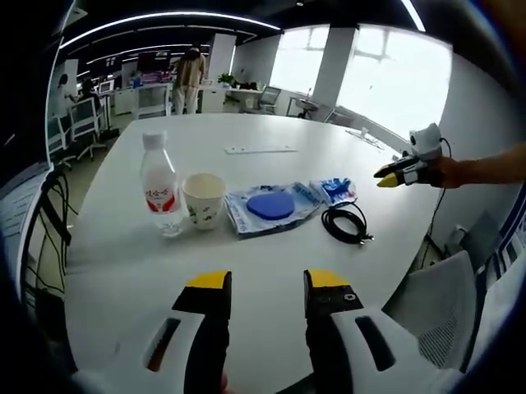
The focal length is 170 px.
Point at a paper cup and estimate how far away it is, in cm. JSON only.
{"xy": [203, 189], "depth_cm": 28.8}
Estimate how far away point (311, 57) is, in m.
2.780
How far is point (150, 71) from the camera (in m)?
1.921
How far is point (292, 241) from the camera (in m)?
0.310
